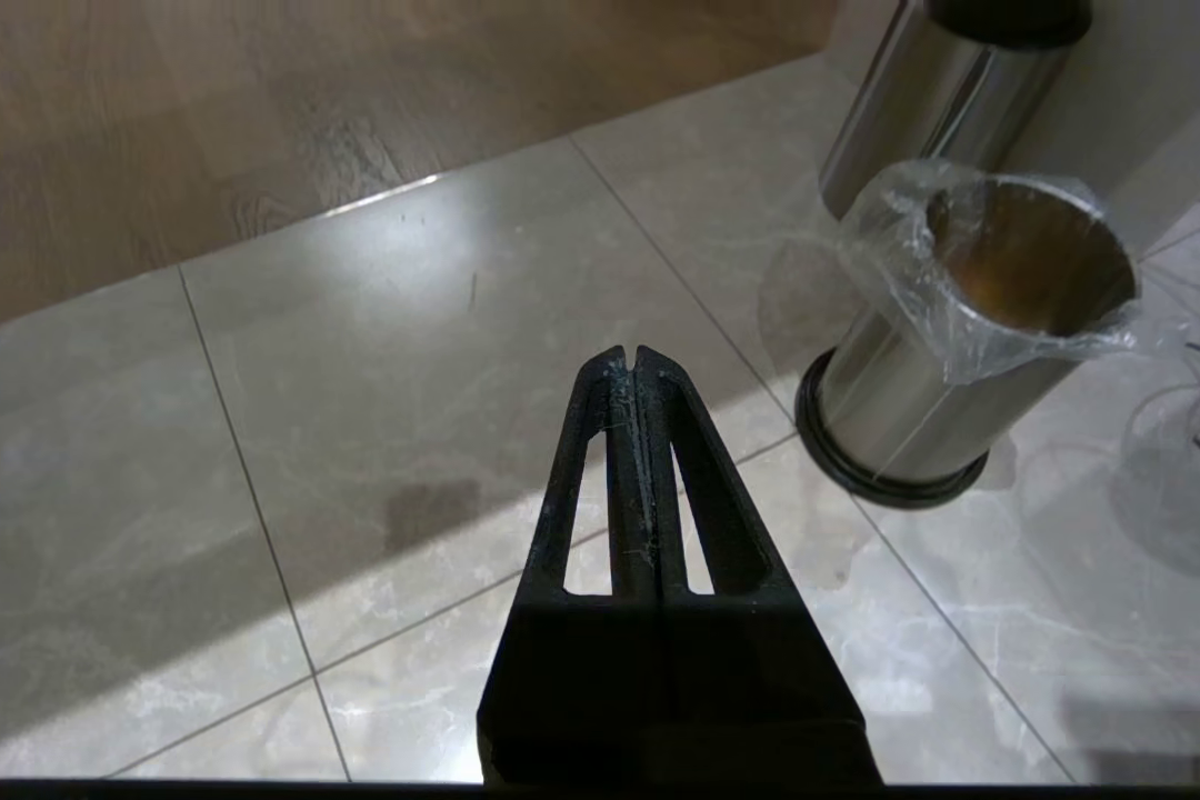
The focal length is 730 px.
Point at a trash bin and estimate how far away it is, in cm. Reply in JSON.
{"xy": [967, 343], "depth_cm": 57.1}
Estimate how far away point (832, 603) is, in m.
0.771
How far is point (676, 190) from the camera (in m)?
1.097
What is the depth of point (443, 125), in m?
1.169
